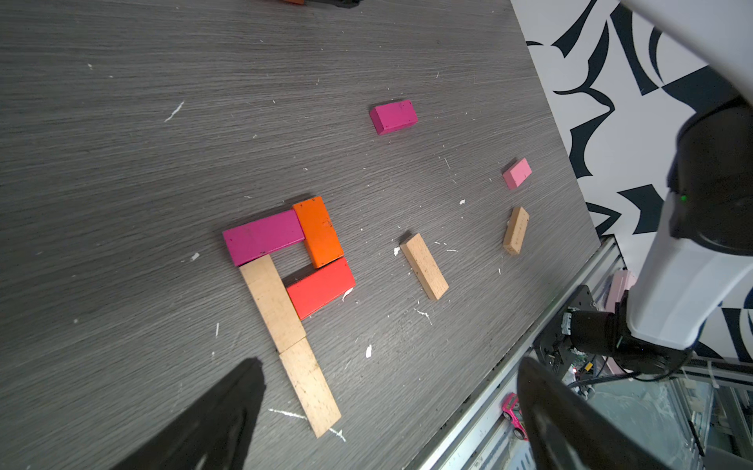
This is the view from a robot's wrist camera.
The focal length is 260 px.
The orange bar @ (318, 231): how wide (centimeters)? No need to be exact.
3
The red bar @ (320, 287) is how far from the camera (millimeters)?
242
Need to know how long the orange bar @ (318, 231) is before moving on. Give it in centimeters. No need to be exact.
6
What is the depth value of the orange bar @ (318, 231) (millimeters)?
251
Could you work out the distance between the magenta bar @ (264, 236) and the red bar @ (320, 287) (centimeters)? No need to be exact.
7
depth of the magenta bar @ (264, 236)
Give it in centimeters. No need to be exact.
23
